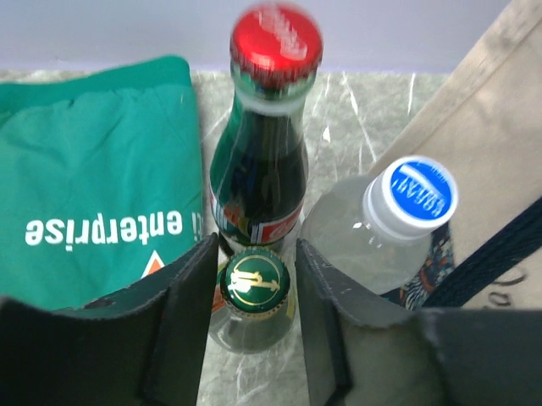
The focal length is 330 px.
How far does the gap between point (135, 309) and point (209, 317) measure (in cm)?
5.9

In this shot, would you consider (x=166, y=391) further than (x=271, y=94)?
No

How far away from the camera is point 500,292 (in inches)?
5.27

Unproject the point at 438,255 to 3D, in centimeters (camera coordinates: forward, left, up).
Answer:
(18.0, -9.2, -2.7)

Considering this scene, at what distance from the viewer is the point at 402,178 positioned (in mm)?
124

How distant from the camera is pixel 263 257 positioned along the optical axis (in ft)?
0.424

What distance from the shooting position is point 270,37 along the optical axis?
93 mm

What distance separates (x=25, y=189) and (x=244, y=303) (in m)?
0.243

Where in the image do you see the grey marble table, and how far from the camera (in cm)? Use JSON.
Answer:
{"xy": [356, 119], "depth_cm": 38.4}

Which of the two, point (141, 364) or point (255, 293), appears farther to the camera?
point (255, 293)

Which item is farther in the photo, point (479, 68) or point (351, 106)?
point (351, 106)

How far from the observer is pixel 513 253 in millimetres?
107

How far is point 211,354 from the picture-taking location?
28.5 cm

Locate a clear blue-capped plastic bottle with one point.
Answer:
[372, 229]

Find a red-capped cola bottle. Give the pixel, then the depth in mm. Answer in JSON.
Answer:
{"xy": [262, 169], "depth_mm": 143}

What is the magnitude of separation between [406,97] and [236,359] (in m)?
0.350

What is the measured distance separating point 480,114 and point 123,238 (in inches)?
9.99

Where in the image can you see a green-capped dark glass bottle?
(253,283)

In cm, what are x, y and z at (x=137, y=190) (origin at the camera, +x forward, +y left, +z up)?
(27.6, 11.0, 1.2)

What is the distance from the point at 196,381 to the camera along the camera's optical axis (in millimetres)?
105

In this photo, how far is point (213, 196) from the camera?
0.183 m
